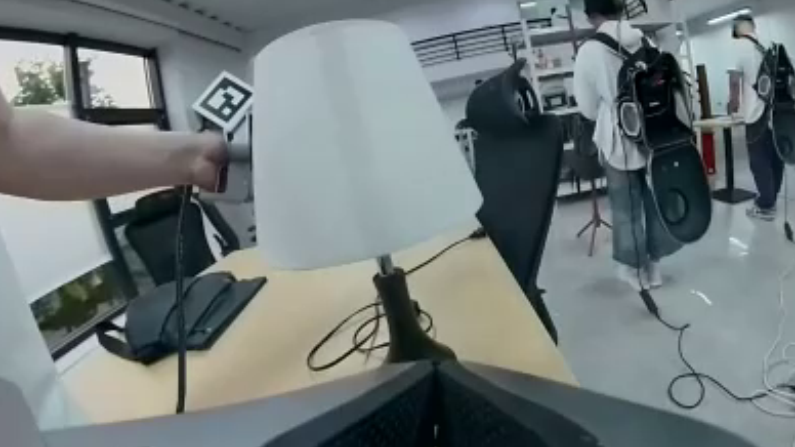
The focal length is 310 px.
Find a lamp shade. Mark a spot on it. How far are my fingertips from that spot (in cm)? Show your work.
Where the fingertips would meet: at (417, 355), depth ≈ 10.7 cm
Lamp shade: at (361, 171), depth ≈ 19.5 cm
Ahead = object depth - fingertip depth = 19.5 - 10.7 = 8.8 cm
Right of the fingertips ≈ -4.2 cm
Down from the fingertips ≈ -7.8 cm
Total distance = √(ahead² + right² + down²) = √(8.8² + (-4.2)² + (-7.8)²) = 12.5 cm
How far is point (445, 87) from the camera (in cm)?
596.5
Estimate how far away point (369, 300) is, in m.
0.544
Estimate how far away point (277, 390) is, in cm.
34.3
